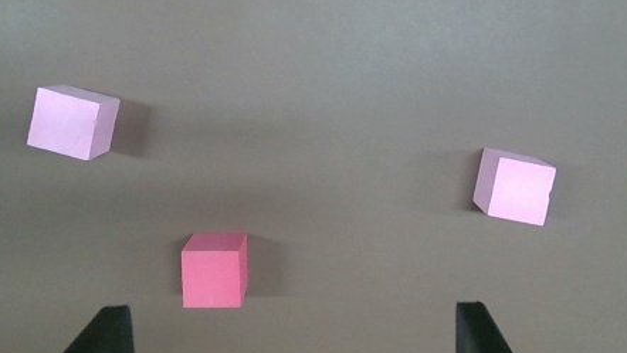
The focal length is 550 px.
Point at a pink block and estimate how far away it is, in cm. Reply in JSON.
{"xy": [71, 124], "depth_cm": 53.8}
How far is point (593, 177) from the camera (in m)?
0.614
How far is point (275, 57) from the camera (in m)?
0.596
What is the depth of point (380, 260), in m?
0.619
